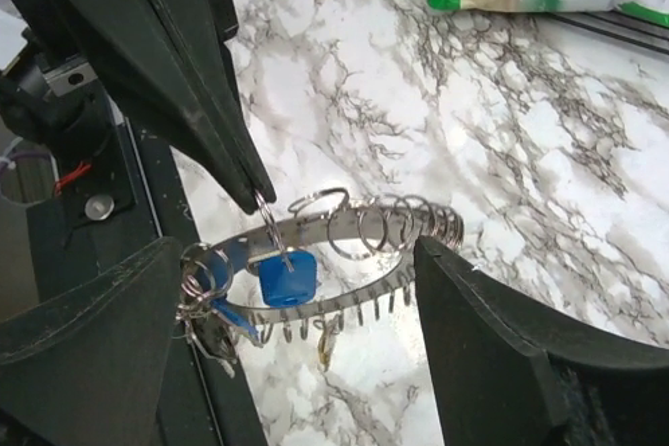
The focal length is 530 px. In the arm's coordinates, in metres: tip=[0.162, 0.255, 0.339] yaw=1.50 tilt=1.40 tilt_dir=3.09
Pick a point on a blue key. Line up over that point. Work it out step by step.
Blue key: pixel (288, 289)
Where the gripper would land: (312, 296)
Error right in the image ≈ -0.008 m
Error up in the image ≈ 0.002 m
Image right, in the arm's axes = (cos(yaw), sin(yaw)) = (cos(1.50), sin(1.50)) = (0.071, 0.997)
Image up, in the arm's axes = (-sin(yaw), cos(yaw)) = (-0.997, 0.071)
Move = error right × image right + error up × image up = -0.008 × (0.071, 0.997) + 0.002 × (-0.997, 0.071) = (-0.003, -0.008) m
New position = tip + move = (0.162, 0.255) + (-0.003, -0.008) = (0.159, 0.247) m
Length of the move = √((-0.003)² + (-0.008)²) = 0.009 m
Lined up before moving (within 0.02 m)? 0.009 < 0.02, so yes
